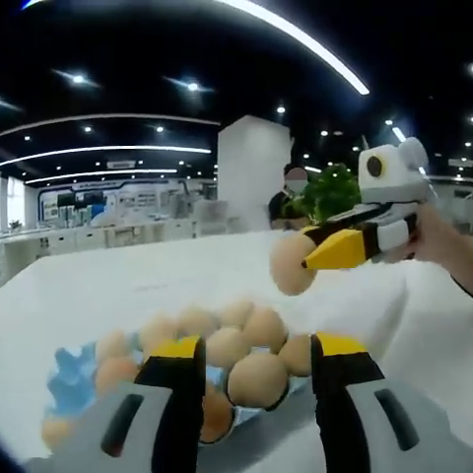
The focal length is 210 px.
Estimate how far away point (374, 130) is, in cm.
344.6
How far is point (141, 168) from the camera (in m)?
4.740
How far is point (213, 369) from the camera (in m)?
0.134
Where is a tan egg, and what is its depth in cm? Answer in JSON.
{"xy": [292, 278], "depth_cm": 16.0}
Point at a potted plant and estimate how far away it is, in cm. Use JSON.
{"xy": [329, 194], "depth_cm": 73.6}
